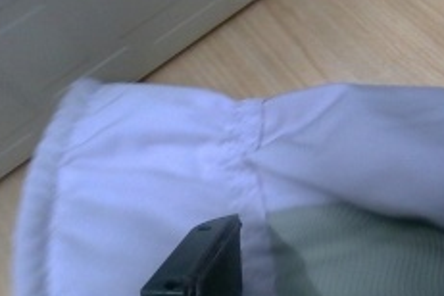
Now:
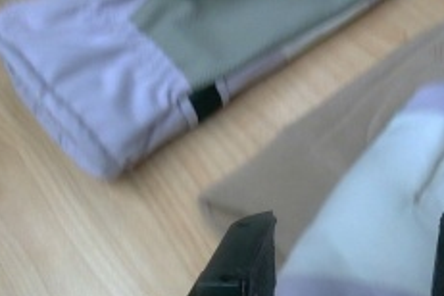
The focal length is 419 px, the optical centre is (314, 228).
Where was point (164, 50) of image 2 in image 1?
out of view
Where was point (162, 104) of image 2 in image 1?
out of view
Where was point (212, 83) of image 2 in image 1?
out of view
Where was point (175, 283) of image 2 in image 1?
out of view
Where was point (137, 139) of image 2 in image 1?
out of view
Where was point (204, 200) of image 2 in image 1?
out of view
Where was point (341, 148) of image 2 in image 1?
out of view
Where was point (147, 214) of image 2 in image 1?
out of view
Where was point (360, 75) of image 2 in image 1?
out of view
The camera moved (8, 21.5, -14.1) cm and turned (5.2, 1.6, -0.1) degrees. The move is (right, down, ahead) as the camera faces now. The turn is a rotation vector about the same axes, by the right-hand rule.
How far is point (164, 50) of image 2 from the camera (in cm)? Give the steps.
In image 1: out of view, so can't triangulate
Depth by eye ~ 20.7 cm
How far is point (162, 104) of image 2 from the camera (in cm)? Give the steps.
In image 1: out of view, so can't triangulate
Depth by eye ~ 19.9 cm
